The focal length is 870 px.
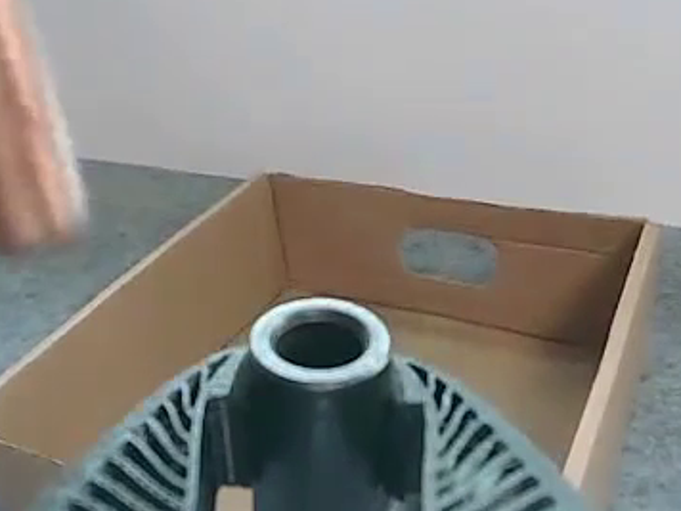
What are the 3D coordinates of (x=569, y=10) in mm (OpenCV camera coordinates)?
(111, -119, 409)

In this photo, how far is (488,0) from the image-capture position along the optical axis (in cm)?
42.5

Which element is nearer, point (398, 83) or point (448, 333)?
point (448, 333)

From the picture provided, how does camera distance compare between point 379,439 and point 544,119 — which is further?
point 544,119

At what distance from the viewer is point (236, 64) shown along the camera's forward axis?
512 mm

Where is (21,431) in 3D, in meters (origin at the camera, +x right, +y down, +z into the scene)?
(-0.104, 0.057, 0.295)

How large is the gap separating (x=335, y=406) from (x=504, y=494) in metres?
0.02

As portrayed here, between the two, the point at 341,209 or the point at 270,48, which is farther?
the point at 270,48

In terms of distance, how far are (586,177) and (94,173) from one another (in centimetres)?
33.4

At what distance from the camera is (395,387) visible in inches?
4.57

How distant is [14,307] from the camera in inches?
18.18

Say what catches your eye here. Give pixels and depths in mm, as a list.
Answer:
- box [620,326]: 277 mm
- sleeve [312,341]: 120 mm

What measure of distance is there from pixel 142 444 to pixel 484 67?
1.224 feet

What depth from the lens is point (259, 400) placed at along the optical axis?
112 mm

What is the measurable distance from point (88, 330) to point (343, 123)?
0.23 m

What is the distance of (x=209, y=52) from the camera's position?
20.31 inches

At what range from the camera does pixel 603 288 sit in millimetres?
337

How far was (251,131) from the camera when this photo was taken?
0.53 m
